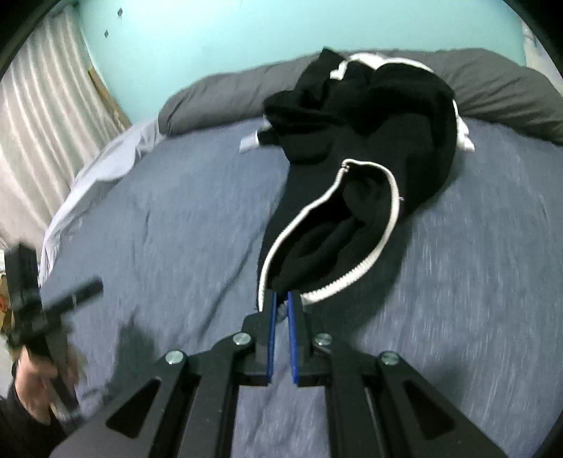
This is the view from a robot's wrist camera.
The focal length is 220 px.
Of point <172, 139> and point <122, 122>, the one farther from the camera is point <122, 122>.
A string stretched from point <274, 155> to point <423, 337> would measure 44.8 centimetres.
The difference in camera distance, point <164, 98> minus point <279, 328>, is 87.2 centimetres.
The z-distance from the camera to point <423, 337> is 16.3 centimetres.
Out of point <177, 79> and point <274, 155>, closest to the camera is point <274, 155>.
